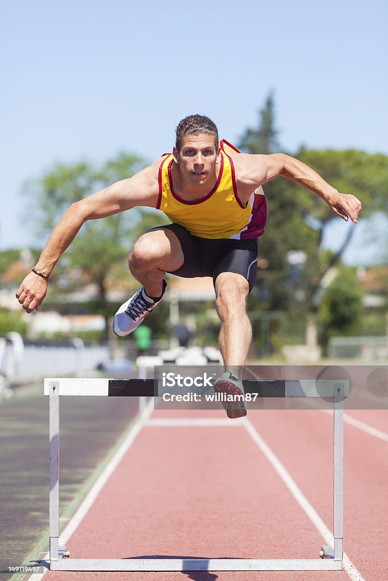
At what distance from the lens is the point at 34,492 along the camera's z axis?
7.22 m

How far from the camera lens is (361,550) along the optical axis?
201 inches

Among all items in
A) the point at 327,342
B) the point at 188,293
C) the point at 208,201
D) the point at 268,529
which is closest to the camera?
the point at 208,201

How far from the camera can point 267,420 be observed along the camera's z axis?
540 inches

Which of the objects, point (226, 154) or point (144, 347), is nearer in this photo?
point (226, 154)

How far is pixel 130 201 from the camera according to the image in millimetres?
3902

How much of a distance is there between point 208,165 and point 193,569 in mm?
2364

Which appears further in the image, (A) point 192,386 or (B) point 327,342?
(B) point 327,342

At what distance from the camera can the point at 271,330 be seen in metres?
41.5

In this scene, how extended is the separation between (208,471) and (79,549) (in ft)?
10.9

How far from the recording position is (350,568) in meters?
4.62

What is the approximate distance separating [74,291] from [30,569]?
49.6 meters

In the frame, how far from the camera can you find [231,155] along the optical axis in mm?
3988

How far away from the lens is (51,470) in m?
4.39

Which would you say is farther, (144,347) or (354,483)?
(144,347)

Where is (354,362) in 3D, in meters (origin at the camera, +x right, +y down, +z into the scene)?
(7.75, 3.50, 36.31)

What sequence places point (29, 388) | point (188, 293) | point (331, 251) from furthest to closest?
1. point (331, 251)
2. point (188, 293)
3. point (29, 388)

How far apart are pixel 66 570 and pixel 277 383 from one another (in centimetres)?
174

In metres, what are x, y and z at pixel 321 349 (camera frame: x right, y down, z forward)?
(7.82, 3.65, 46.16)

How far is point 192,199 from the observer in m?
3.89

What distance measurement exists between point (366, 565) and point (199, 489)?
284 cm

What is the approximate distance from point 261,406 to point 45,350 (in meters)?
25.8

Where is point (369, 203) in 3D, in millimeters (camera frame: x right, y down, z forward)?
(11842, -5844, 50656)
